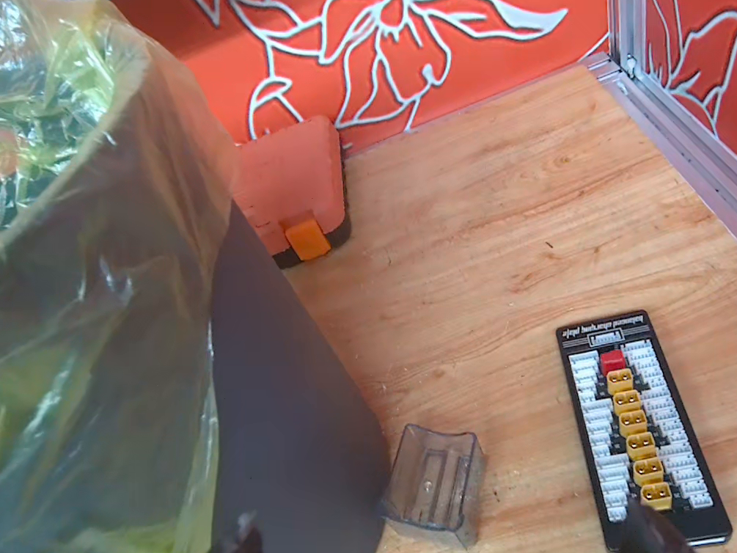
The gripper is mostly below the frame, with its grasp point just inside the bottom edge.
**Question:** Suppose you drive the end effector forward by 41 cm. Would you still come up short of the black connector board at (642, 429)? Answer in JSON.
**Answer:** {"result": false}

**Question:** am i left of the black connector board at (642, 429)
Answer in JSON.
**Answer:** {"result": true}

